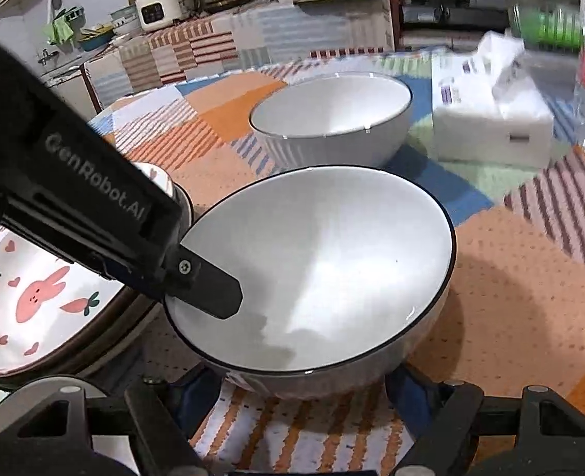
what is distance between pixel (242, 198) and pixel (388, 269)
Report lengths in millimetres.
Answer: 73
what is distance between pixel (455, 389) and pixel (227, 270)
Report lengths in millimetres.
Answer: 111
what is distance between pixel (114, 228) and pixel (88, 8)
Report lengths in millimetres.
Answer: 2315
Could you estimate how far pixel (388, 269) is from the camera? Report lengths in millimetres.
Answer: 164
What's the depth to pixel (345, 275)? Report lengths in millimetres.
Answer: 177
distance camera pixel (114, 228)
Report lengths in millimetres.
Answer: 100
